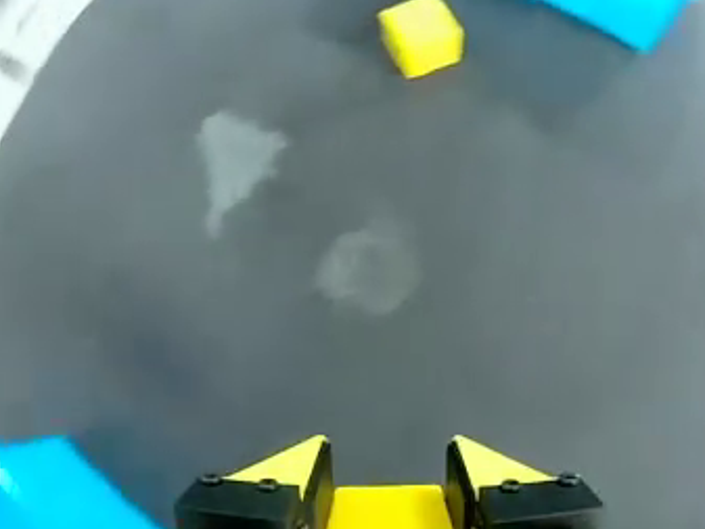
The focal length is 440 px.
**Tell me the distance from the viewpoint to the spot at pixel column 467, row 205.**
21.5 centimetres

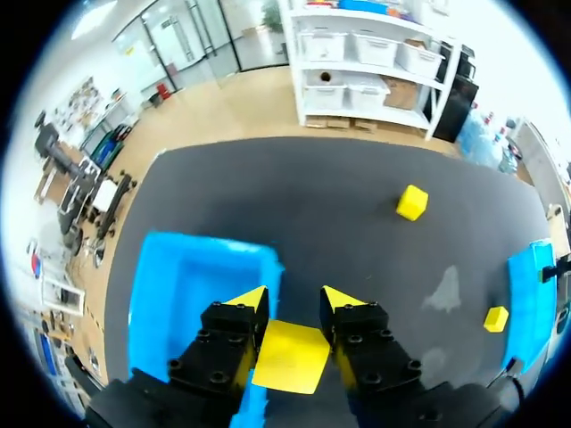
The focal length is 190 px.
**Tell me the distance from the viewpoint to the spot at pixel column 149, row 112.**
244.6 centimetres

